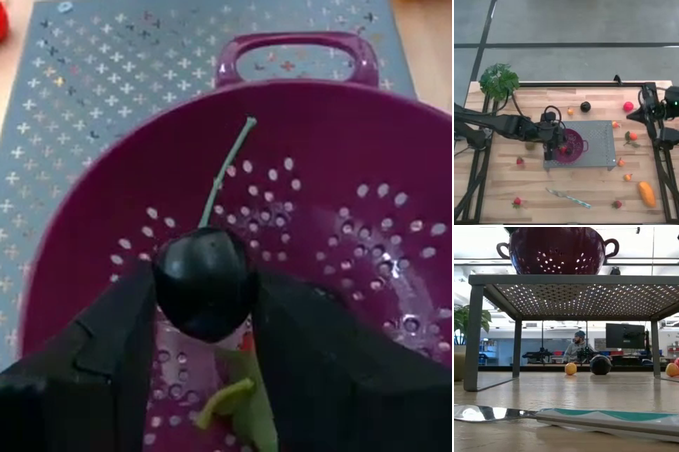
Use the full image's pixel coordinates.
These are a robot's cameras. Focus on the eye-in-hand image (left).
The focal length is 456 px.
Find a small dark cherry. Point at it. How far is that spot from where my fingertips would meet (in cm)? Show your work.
Where the fingertips would meet: pixel (203, 283), depth ≈ 11.0 cm
Small dark cherry: pixel (202, 284), depth ≈ 9.8 cm
Forward = object depth - fingertip depth = 9.8 - 11.0 = -1.2 cm
Right of the fingertips ≈ -0.1 cm
Down from the fingertips ≈ -0.2 cm
Total distance = √(forward² + right² + down²) = √((-1.2)² + (-0.1)² + (-0.2)²) = 1.2 cm
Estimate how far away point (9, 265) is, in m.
0.211
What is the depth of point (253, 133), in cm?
16.2
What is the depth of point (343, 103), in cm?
14.9
